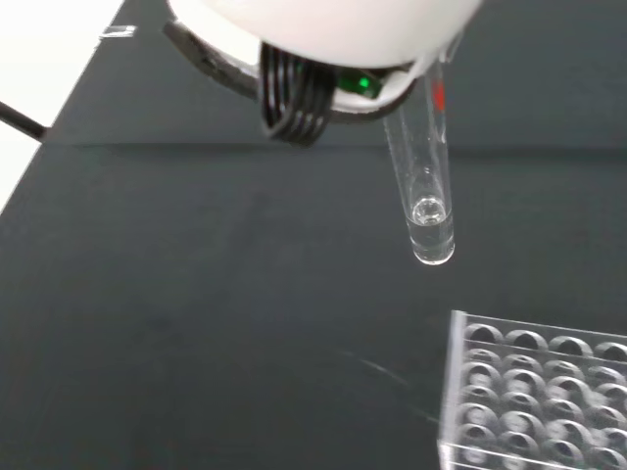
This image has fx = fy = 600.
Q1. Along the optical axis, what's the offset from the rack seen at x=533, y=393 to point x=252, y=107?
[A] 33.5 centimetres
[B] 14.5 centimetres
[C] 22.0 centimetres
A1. C

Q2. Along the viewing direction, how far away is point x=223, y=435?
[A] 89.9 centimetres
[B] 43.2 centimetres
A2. B

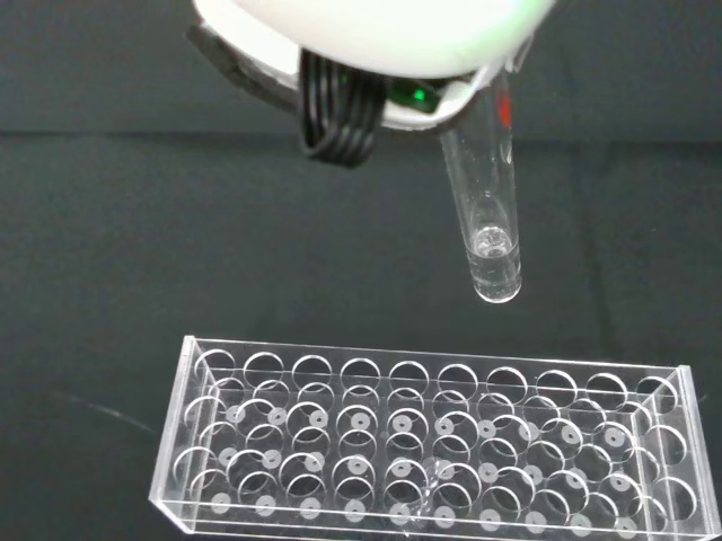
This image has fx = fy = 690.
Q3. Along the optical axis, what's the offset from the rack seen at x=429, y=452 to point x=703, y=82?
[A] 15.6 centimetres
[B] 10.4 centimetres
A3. A

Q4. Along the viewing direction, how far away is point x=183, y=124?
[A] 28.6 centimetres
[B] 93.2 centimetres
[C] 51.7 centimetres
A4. C

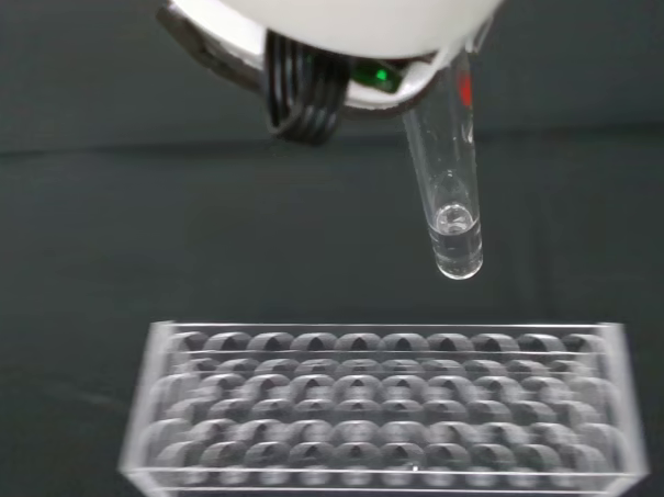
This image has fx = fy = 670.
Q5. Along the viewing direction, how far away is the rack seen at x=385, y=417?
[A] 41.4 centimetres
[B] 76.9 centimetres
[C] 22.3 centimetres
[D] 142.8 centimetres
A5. A

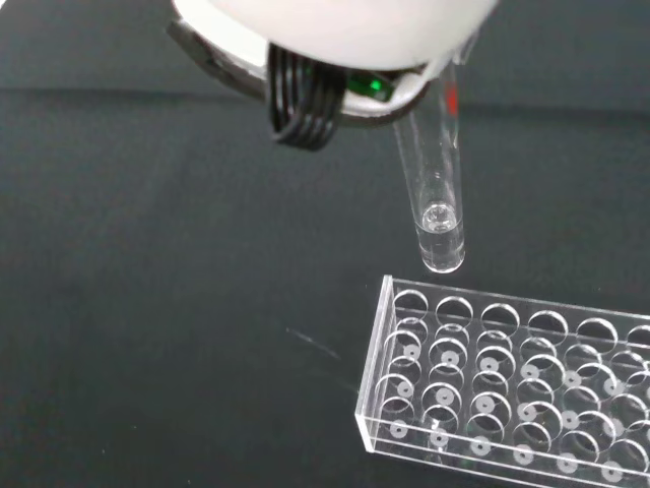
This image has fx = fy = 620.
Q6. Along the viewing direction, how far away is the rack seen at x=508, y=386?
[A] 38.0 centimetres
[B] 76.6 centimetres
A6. A

